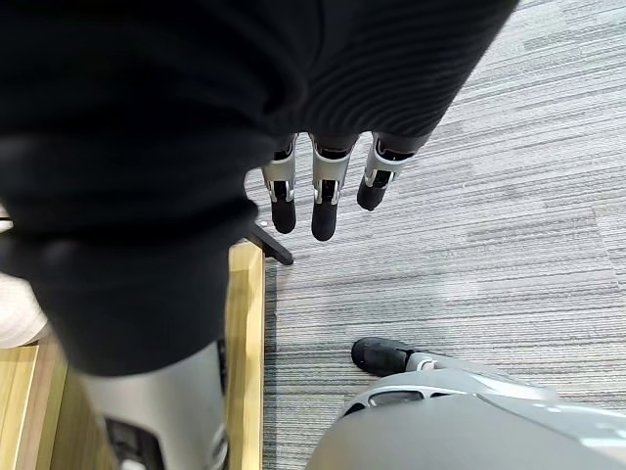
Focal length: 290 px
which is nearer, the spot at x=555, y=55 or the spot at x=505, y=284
The spot at x=505, y=284
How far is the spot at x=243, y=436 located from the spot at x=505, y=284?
492 mm
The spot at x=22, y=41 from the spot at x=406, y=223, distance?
591 mm
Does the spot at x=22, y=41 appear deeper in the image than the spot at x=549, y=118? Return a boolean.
False
